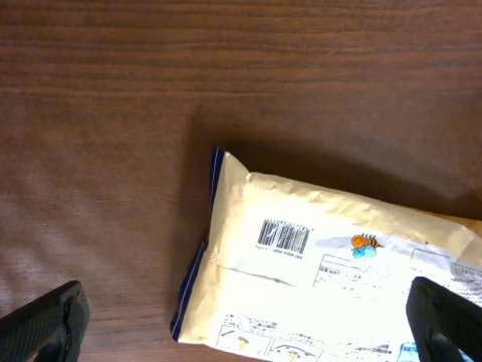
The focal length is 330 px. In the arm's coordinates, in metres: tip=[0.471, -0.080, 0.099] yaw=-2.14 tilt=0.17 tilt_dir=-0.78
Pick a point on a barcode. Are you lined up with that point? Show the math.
Barcode: pixel (285, 235)
Where the gripper would land: (243, 206)
Gap right in the picture ≈ 0.022 m
Gap up in the picture ≈ -0.017 m
Picture right, in the arm's axes = (cos(yaw), sin(yaw)) = (cos(-2.14), sin(-2.14)) = (-0.539, -0.842)
Picture up, in the arm's axes = (-sin(yaw), cos(yaw)) = (0.842, -0.539)
Move = gap right × picture right + gap up × picture up = 0.022 × (-0.539, -0.842) + (-0.017) × (0.842, -0.539) = (-0.026, -0.009) m
New position = tip + move = (0.471, -0.080) + (-0.026, -0.009) = (0.445, -0.089) m
Length of the move = √((-0.026)² + (-0.009)²) = 0.028 m
Lined up (within 0.02 m)? 0.028 ≥ 0.02, so no
